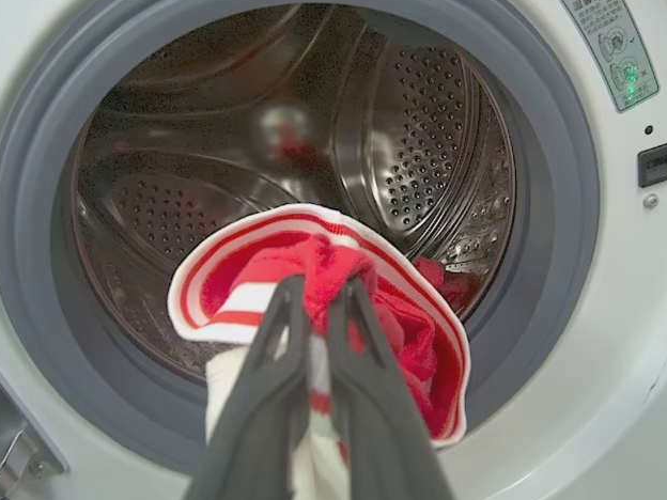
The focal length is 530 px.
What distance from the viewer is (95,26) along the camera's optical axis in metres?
0.199

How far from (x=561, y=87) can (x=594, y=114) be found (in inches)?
1.07

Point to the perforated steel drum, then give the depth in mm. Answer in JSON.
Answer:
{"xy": [399, 133], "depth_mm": 556}

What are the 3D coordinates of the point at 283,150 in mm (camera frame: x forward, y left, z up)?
(530, 50, 102)

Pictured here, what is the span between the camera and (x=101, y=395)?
288 mm

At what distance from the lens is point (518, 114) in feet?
0.875

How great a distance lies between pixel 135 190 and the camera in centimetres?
53.1

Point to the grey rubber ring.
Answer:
(560, 175)

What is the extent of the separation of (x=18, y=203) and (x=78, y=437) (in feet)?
0.468

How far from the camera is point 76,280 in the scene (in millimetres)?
289

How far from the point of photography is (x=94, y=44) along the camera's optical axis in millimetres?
203

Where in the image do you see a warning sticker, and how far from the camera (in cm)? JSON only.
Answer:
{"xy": [606, 33], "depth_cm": 23.6}

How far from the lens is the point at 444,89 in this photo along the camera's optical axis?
54.2 cm

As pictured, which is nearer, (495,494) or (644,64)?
(644,64)

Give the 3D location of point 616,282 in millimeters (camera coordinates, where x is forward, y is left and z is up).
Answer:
(310, -168, -19)

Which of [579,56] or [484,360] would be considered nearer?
[579,56]

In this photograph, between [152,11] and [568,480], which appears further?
[568,480]

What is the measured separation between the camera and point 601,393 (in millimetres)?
350

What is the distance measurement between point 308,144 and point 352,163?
0.054 meters

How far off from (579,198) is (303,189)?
326mm
